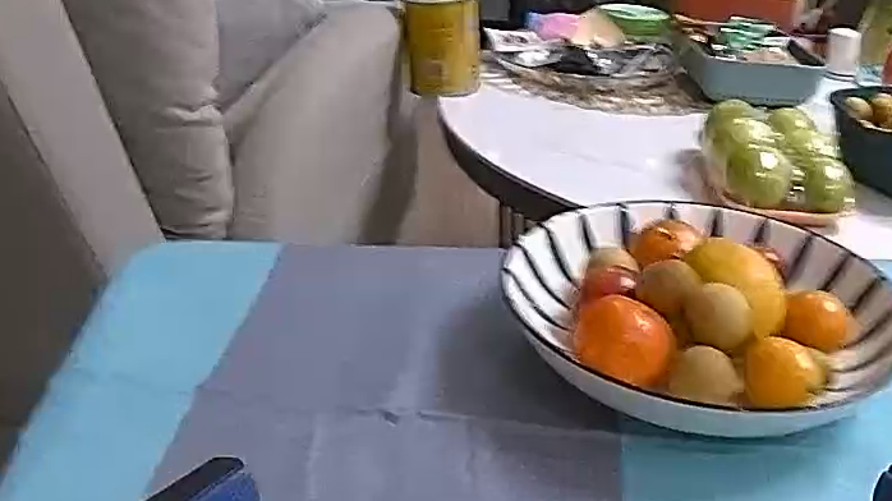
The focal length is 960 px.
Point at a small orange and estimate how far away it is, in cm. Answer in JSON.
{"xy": [620, 338], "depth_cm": 37.1}
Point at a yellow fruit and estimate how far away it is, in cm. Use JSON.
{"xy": [720, 262], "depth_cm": 40.8}
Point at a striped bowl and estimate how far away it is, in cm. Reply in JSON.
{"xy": [542, 274], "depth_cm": 44.2}
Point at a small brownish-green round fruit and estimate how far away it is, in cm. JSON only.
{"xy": [704, 378], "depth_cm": 36.8}
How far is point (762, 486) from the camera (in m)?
0.35
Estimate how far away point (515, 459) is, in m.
0.35
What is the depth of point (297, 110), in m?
0.81
